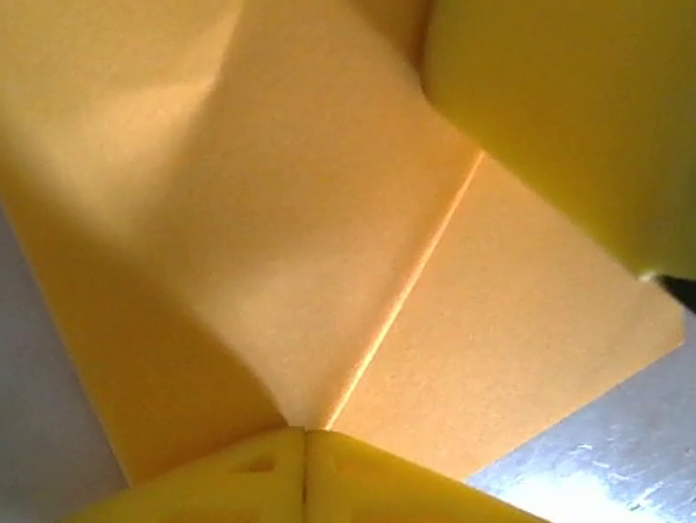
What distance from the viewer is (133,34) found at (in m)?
0.06

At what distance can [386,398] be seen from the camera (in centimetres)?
10.1

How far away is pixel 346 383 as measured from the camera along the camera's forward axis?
9.6 cm

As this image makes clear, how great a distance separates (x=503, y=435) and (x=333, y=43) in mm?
74

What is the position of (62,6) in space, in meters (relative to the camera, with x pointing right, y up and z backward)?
(-0.026, 0.023, -0.060)

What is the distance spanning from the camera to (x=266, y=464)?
0.08 m

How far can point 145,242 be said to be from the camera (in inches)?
2.85

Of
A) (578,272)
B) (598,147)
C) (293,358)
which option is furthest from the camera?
(578,272)

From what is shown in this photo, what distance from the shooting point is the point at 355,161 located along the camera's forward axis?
0.08m

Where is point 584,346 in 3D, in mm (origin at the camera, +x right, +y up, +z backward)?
(39, -14, -120)

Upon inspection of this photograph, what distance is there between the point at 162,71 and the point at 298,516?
46 mm

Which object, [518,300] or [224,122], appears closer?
[224,122]

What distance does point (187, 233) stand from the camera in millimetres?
75

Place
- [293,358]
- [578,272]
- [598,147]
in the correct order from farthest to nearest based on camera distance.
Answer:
[578,272], [293,358], [598,147]

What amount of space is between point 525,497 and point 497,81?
86mm

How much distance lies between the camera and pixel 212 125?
2.80 inches

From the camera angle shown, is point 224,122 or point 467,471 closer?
point 224,122

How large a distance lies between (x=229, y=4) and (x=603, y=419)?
103mm

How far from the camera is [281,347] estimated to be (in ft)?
0.29

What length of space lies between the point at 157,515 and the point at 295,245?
0.107 feet

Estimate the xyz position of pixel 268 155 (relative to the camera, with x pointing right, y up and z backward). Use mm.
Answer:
(-9, 12, -76)

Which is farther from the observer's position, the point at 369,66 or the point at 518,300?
the point at 518,300
